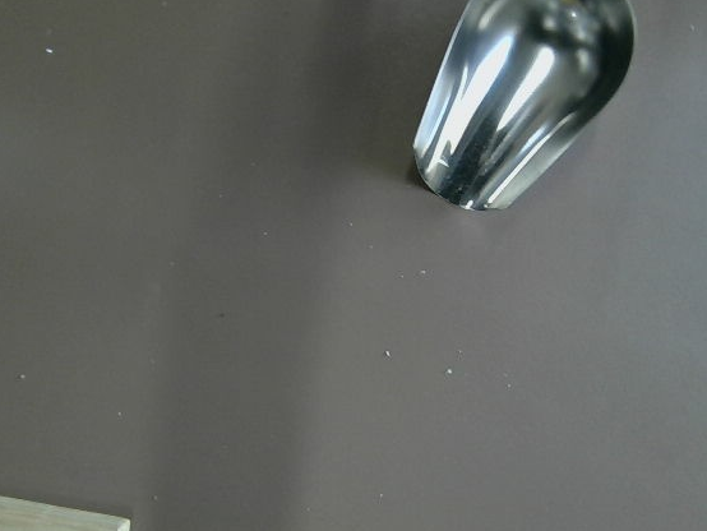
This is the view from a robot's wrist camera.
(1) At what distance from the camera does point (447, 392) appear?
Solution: 364 mm
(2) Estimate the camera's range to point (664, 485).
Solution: 358 mm
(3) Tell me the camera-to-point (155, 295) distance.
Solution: 372 mm
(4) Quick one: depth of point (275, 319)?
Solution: 369 mm
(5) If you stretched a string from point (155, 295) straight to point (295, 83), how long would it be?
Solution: 159 mm
